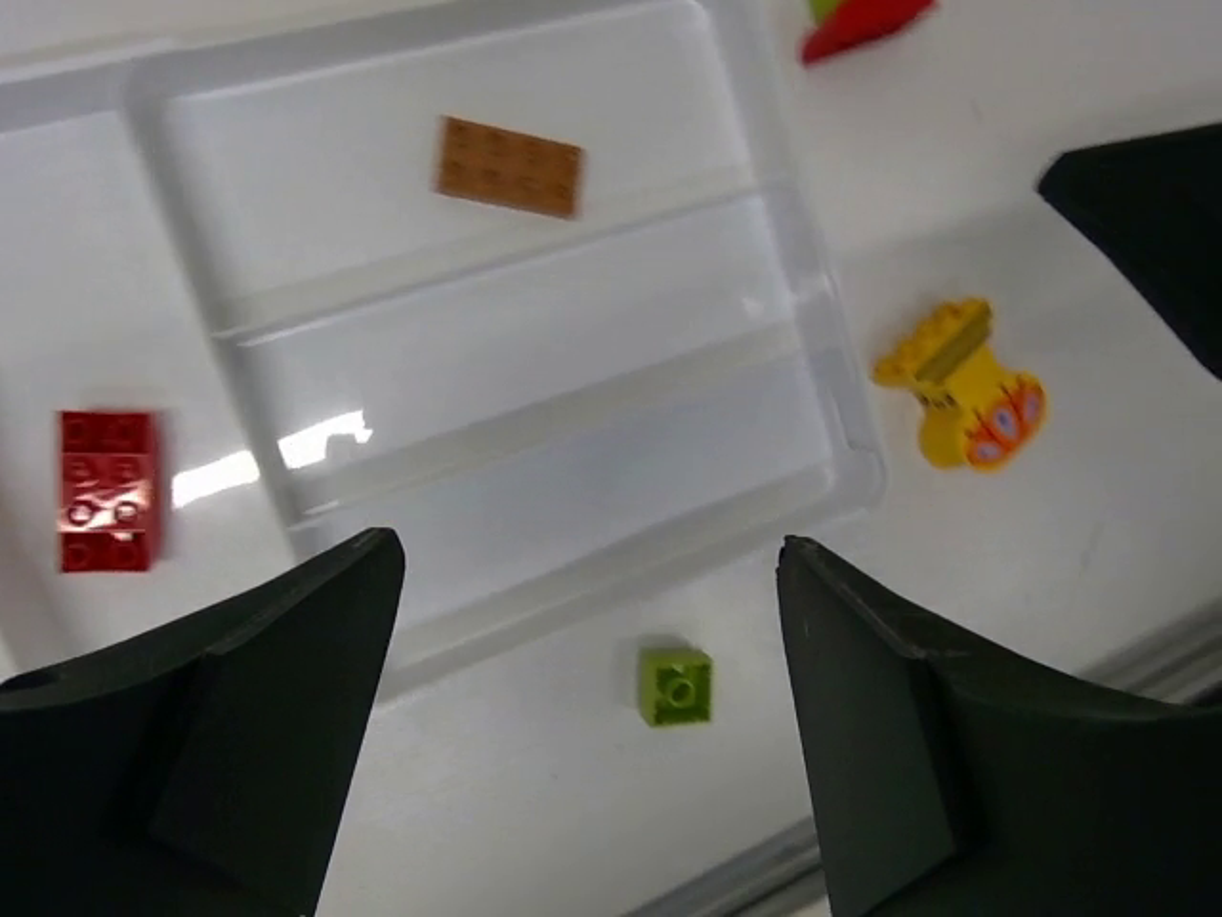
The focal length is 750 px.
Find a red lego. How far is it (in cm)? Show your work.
Location: (107, 449)
Endpoints: (109, 413), (109, 570)
Span in the image = 570 - 413 = 157 px
Actual span: about 6.1 cm
Distance from the camera = focal length * actual span / span in the image = 750 * 6.1 / 157 = 29.1 cm
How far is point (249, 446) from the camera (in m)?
0.32
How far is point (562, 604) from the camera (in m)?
0.36
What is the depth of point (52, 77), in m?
0.27
